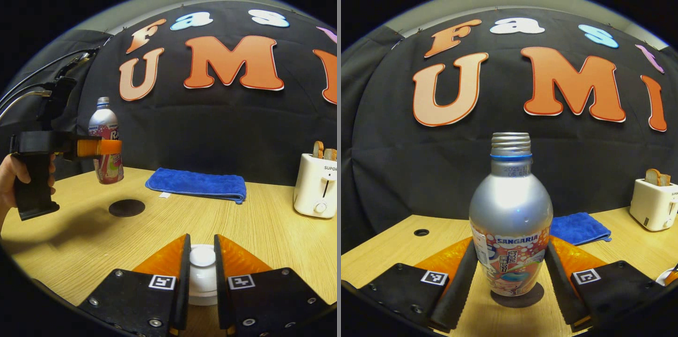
Question: distance camera the point at (307, 92)
No need to be exact. Answer in a sentence.
Answer: From the lens, the point at (307, 92) is about 11 inches away.

Question: How much distance separates the camera from the wooden table located at (274, 234)? No need to be exact. Answer in a sentence.
Answer: The range from the camera to the wooden table located at (274, 234) is 8 inches.

Question: Can you tell me whether the point at (215, 194) or the point at (250, 178) is closer to the camera? Answer in a sentence.
Answer: Out of the point at (215, 194) and the point at (250, 178), closest to the camera is the point at (215, 194).

Question: distance from the point at (259, 83) to the wooden table located at (274, 234)? No need to be exact. Answer in a sentence.
Answer: The point at (259, 83) and the wooden table located at (274, 234) are 21 inches apart.

Question: For this image, determine the depth of the point at (259, 83). No need to be exact. Answer in a sentence.
Answer: The image puts the point at (259, 83) at a depth of 14 inches.

Question: Which is further off, the point at (228, 71) or the point at (262, 71)? Answer in a sentence.
Answer: Comparing the point at (228, 71) with the point at (262, 71), the object at greater depth is the point at (228, 71).

